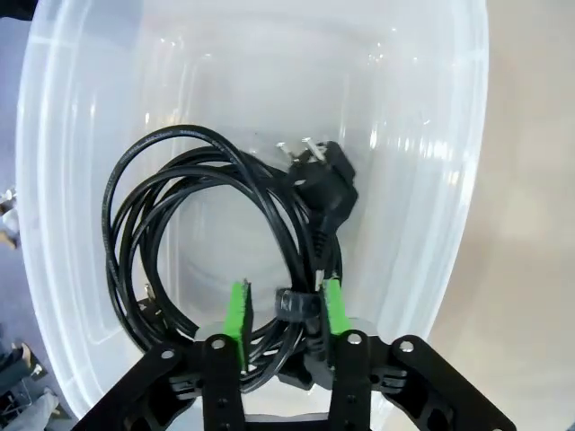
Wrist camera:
What's the distance from my viewpoint to the spot at pixel (137, 136)?

22.2 cm

What is the Euclidean distance between the spot at pixel (81, 241) and the spot at pixel (162, 13)?

16.3 cm

Distance of the spot at pixel (80, 381) from the lens?

19.0 cm

